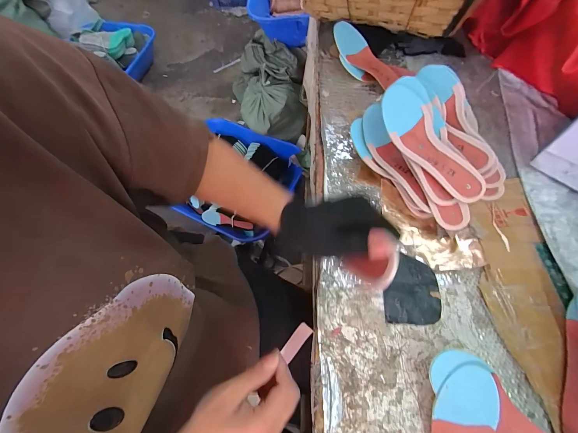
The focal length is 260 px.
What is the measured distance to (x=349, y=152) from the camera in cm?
49.3

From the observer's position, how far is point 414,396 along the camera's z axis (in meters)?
0.321

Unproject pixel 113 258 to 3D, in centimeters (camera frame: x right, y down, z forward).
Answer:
(-14.9, 3.6, 21.9)

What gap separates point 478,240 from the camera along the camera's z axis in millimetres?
400

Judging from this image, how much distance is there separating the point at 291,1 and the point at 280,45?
30.5 cm

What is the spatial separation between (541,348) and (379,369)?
0.211 metres

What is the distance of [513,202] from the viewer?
426 mm

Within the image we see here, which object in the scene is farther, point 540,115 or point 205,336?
point 540,115

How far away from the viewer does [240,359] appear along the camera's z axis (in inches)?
13.55

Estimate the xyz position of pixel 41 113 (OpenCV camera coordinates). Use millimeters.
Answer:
(-160, -67, 167)

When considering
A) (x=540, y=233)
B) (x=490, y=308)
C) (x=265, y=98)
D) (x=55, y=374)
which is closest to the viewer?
(x=55, y=374)

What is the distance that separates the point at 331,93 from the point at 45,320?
1.886ft

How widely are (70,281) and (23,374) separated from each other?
66 millimetres

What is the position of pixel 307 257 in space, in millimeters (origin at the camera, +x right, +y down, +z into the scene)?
(70, 158, 993)

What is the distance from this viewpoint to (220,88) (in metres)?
1.762

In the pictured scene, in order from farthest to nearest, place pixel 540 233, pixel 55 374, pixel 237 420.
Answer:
1. pixel 540 233
2. pixel 237 420
3. pixel 55 374

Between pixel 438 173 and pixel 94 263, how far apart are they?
43.3 cm

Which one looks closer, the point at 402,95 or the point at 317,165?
the point at 402,95

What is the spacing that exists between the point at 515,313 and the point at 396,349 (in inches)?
6.88

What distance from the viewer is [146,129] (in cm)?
25.8

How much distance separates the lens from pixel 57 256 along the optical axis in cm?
18.1

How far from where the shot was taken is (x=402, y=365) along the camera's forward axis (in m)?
0.337
